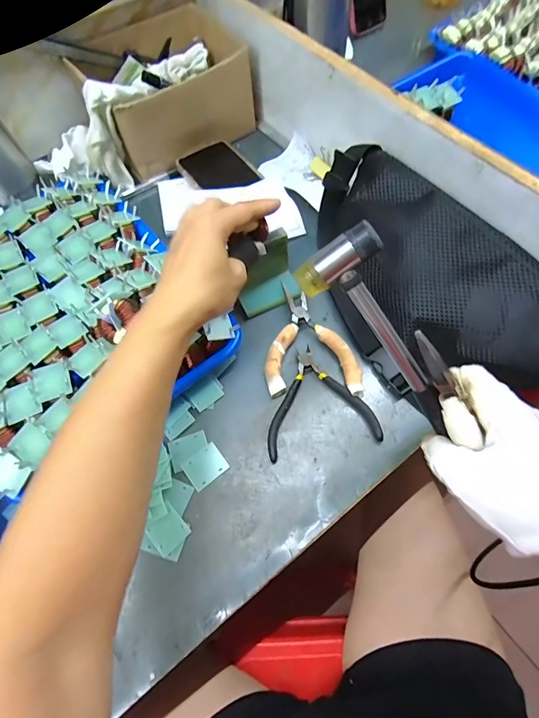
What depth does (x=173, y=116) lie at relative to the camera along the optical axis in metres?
0.453

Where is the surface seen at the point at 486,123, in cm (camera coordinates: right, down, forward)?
(31.8, -34.6, 54.3)

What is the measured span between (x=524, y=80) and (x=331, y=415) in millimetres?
582

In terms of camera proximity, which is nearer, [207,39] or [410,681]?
[410,681]

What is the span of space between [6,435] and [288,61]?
19.62 inches

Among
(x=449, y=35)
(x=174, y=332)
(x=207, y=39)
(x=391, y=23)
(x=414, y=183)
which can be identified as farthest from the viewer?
(x=391, y=23)

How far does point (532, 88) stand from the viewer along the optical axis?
0.520 m

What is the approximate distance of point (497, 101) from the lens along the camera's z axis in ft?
1.750

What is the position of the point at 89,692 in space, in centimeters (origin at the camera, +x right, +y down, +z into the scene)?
(-8.3, 15.3, 17.4)

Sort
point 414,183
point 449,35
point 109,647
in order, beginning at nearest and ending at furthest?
point 109,647 < point 414,183 < point 449,35

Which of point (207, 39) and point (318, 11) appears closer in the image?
point (318, 11)

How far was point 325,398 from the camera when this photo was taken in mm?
361

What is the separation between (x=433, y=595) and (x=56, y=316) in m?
0.534

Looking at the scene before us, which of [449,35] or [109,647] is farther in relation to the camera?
[449,35]

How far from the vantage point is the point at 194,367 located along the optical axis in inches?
14.23

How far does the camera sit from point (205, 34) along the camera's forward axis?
0.516 meters

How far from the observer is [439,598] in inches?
17.77

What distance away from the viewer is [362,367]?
1.230ft

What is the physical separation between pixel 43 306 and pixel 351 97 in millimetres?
384

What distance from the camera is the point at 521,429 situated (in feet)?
0.788

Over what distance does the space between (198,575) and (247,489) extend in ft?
0.250

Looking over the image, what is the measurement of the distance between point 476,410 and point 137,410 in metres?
0.219

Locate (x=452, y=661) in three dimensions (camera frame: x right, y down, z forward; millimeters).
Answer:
(213, 352, 434)
